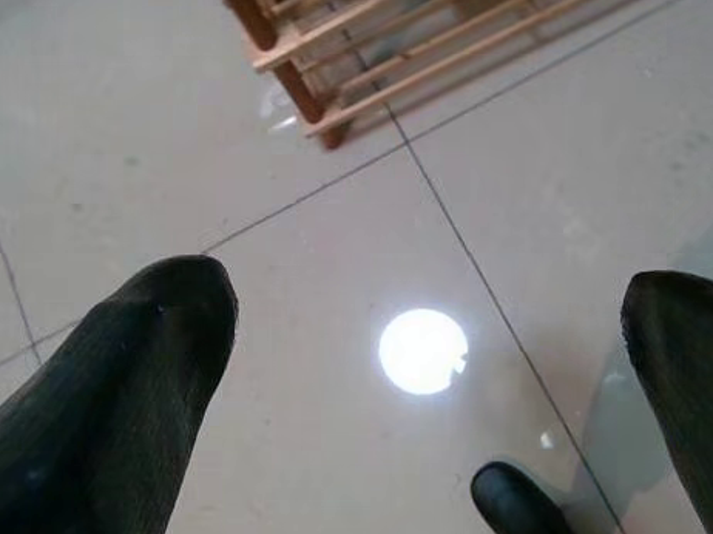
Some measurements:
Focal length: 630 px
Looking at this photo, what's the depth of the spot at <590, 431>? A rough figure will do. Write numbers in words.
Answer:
seventy-one centimetres
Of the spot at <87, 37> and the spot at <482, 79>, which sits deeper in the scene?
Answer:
the spot at <87, 37>
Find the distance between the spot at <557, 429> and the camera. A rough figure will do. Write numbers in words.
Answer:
seventy centimetres
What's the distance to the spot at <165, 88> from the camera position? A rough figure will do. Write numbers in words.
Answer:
eighty-eight centimetres
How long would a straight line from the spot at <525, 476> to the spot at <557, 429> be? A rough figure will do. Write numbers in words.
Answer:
seven centimetres
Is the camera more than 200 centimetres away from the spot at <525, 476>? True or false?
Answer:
false
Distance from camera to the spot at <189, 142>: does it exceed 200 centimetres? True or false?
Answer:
false
